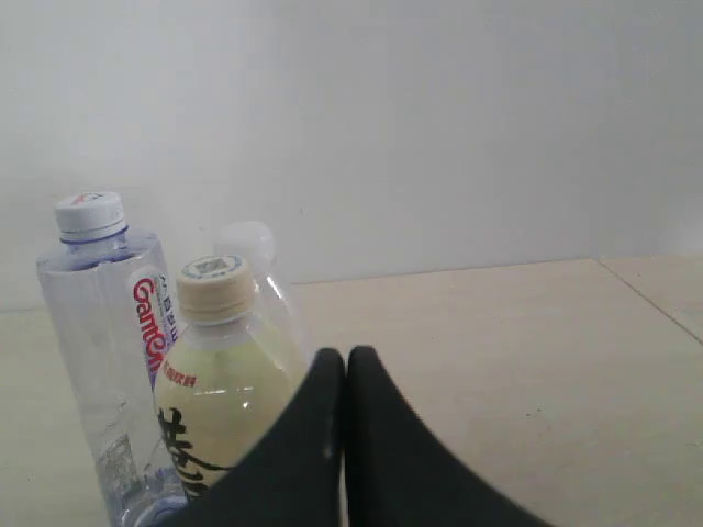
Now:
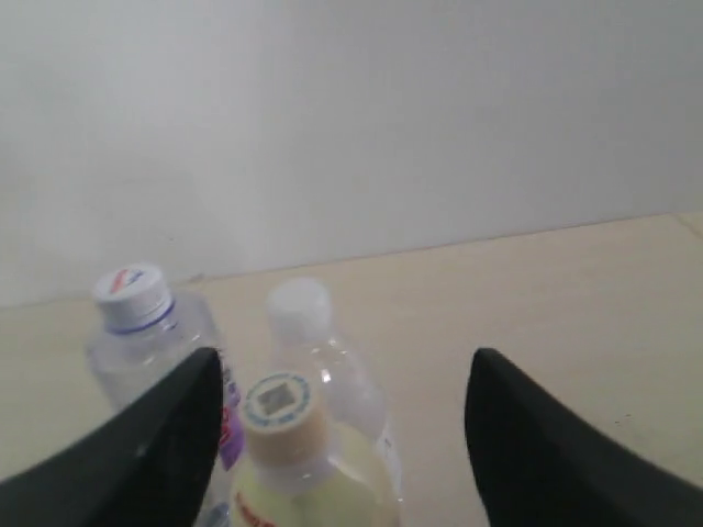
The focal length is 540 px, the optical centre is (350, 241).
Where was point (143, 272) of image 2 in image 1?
[104, 195]
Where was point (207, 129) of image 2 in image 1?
[171, 146]
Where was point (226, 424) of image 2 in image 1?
[160, 351]
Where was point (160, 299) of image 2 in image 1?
[115, 218]
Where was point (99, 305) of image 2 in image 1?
[58, 215]
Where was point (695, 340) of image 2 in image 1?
[603, 355]
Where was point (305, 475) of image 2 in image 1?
[230, 334]
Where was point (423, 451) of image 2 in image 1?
hidden
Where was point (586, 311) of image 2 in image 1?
[509, 331]
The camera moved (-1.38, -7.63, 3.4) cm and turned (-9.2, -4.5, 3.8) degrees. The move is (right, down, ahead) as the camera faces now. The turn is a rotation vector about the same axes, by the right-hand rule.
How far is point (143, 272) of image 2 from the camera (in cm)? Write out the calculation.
In image 1: (104, 195)
Lens distortion: small
Corrected for the turn = (104, 195) rotated by (9.2, 4.5, -3.8) degrees = (143, 124)
Parallax in y = 124 - 272 = -148 px
Pixels from centre = 124 - 241 = -117 px
Depth = (focal length * move down - pixels from centre * move ahead) / parallax = (540 * (-7.63) - (-117) * 3.4) / (-148) = (-4120.2 - (-397.8)) / (-148) = -3722.4 / (-148) = 25.2 cm
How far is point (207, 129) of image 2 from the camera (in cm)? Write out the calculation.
In image 1: (171, 146)
Lens distortion: small
Corrected for the turn = (171, 146) rotated by (9.2, 4.5, -3.8) degrees = (202, 68)
Parallax in y = 68 - 129 = -61 px
Pixels from centre = 68 - 241 = -173 px
Depth = (focal length * move down - pixels from centre * move ahead) / parallax = (540 * (-7.63) - (-173) * 3.4) / (-61) = (-4120.2 - (-588.2)) / (-61) = -3532 / (-61) = 57.9 cm
